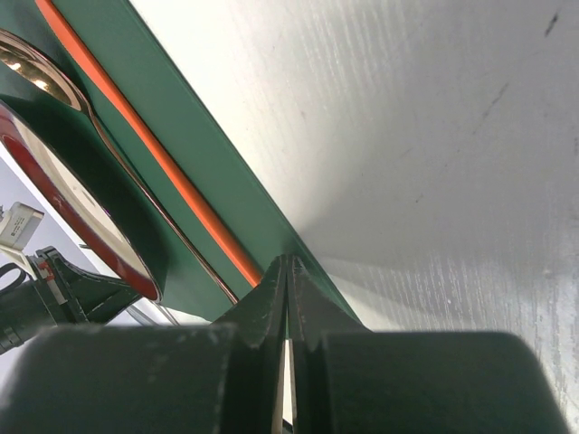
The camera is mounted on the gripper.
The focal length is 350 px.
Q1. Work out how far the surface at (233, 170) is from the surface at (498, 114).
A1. The real-world distance between the surface at (233, 170) and the surface at (498, 114) is approximately 9.5 cm.

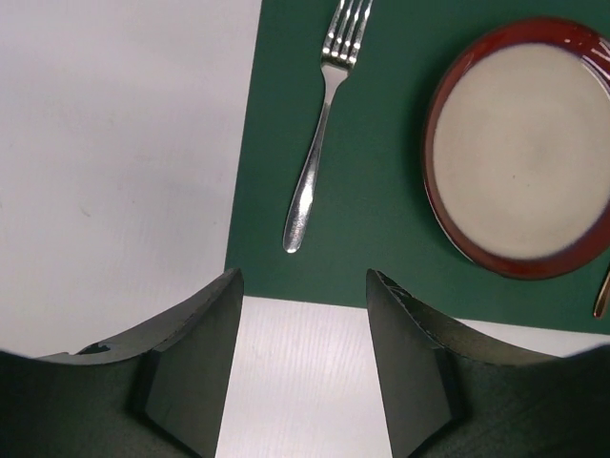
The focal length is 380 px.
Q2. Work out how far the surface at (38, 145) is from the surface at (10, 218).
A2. The real-world distance between the surface at (38, 145) and the surface at (10, 218) is approximately 5.5 cm.

